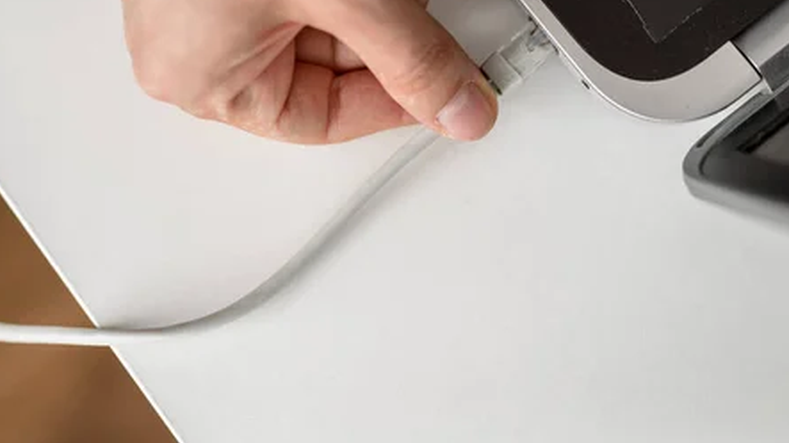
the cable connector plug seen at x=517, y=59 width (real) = 1.0 cm
